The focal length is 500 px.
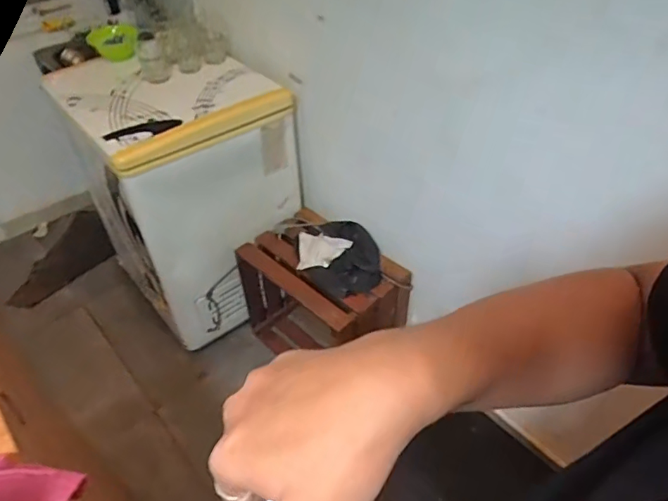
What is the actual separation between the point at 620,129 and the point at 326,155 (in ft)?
3.17

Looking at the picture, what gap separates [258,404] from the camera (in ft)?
0.80

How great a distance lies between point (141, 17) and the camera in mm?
2228

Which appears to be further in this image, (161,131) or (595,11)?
(161,131)

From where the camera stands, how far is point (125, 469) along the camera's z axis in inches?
53.40

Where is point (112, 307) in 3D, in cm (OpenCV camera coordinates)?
(-85.9, 22.3, 193.3)

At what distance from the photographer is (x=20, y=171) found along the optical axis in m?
2.24

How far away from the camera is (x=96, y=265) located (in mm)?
2119

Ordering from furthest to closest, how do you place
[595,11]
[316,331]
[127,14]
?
[127,14], [316,331], [595,11]

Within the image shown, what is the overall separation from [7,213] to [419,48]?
205.5 cm

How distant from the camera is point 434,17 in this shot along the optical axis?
1.09 meters

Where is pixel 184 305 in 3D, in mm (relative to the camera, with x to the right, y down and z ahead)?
(-481, 178, 1599)

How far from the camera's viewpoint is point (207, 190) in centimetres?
145.7

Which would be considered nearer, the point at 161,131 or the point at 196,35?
the point at 161,131

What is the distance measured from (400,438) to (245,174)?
1356 mm

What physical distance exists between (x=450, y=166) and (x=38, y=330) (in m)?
1.73

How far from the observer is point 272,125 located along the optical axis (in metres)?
1.45

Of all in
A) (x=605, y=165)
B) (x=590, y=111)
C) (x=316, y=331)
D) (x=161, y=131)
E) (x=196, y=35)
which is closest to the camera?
(x=590, y=111)

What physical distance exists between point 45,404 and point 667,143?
1.47 meters

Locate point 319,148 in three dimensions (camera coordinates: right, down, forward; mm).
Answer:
(-50, -364, 1778)

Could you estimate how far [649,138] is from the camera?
1.00m

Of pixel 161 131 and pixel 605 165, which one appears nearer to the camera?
pixel 605 165

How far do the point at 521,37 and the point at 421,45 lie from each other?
0.29 m
